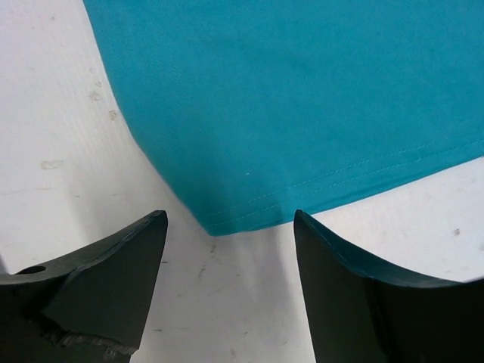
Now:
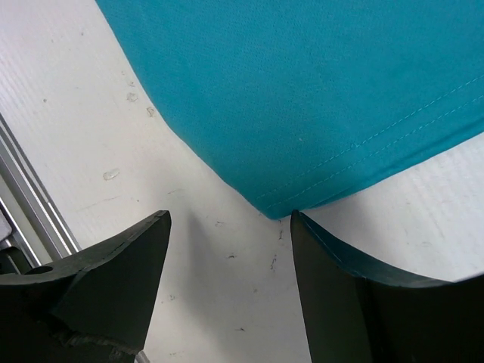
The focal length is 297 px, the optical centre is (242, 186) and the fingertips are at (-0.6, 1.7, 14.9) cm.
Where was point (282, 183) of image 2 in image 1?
[228, 207]
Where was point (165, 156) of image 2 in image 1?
[118, 160]
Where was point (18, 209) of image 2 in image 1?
out of view
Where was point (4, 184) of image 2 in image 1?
out of view
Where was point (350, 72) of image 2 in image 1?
[294, 130]
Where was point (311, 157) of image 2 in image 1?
[254, 190]
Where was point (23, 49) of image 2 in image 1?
out of view
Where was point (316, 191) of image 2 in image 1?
[252, 219]
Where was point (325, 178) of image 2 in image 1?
[261, 209]
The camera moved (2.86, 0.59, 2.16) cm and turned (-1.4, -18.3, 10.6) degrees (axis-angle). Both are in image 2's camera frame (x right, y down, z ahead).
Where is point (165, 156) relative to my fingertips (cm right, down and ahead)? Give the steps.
Match in image 1: (118, 160)
Lens distortion: small
With the camera's turn undone = (118, 160) rotated by (1.4, 18.3, -10.6) degrees = (216, 168)
Shift in x = 216 - 165 = 51 px
Pixels from centre = 216 - 242 = -26 px
Depth = (focal length * move right - pixels from centre * move ahead) / shift = (297 * 2.86 - (-26) * 2.16) / 51 = (849.42 - (-56.16)) / 51 = 905.58 / 51 = 17.8 cm
Right of the camera = (x - centre x) * depth / focal length = (165 - 242) * 17.8 / 297 = -4.6 cm
Down from the camera = (y - centre y) * depth / focal length = (156 - 186) * 17.8 / 297 = -1.8 cm
From the fingertips = (right, down, depth) - fingertips = (-4.6, -1.8, 17.8) - (-0.6, 1.7, 14.9) = (-4.0, -3.5, 2.9) cm
If I closed now, would that point be between the fingertips? no
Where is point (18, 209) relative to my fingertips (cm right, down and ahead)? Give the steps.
Match in image 1: out of view, so can't triangulate
Depth ≈ 22.8 cm
Right of the camera ≈ -17.4 cm
Down from the camera ≈ 1.9 cm
From the fingertips = (right, down, depth) - fingertips = (-17.4, 1.9, 22.8) - (-0.6, 1.7, 14.9) = (-16.8, 0.2, 7.9) cm
If I closed now, would that point be between the fingertips? no
